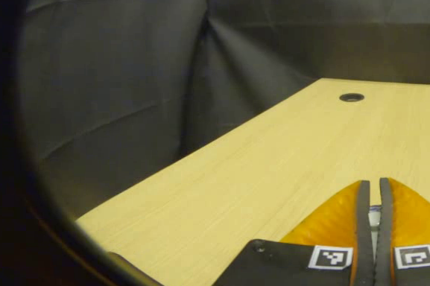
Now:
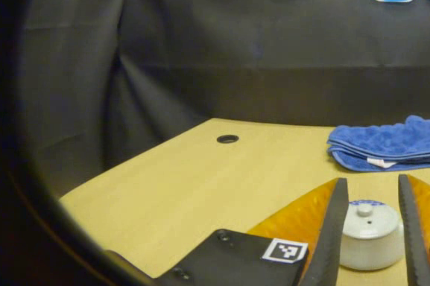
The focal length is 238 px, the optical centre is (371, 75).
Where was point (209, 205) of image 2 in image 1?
[369, 165]
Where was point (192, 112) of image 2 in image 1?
[298, 73]
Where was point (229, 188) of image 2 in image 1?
[385, 144]
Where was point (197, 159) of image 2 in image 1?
[327, 118]
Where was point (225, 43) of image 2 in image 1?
out of view
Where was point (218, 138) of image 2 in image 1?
[341, 97]
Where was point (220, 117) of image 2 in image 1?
[329, 77]
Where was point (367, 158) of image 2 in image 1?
out of view
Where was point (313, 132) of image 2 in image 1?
out of view
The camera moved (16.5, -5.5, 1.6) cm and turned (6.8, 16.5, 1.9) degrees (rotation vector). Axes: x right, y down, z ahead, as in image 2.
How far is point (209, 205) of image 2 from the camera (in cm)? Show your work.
In image 1: (369, 165)
Lens distortion: too large to triangulate
Depth ≈ 24.0 cm
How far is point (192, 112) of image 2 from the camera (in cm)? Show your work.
In image 1: (298, 73)
Lens distortion: too large to triangulate
Depth ≈ 60.3 cm
